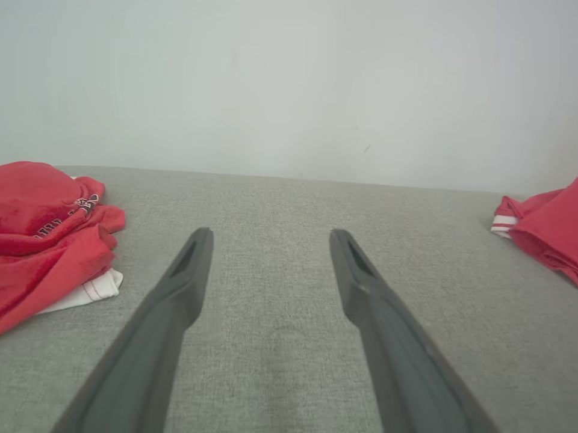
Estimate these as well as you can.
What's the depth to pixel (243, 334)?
176 mm

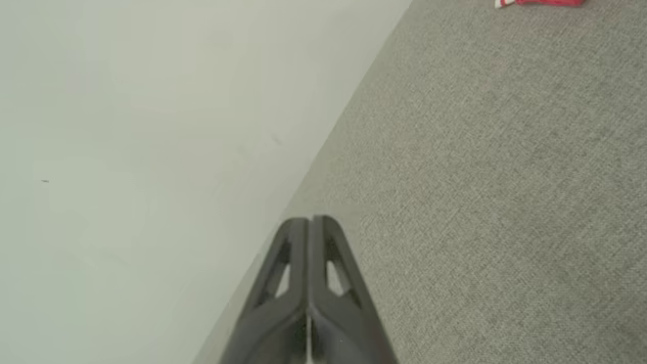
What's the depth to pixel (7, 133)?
624 mm

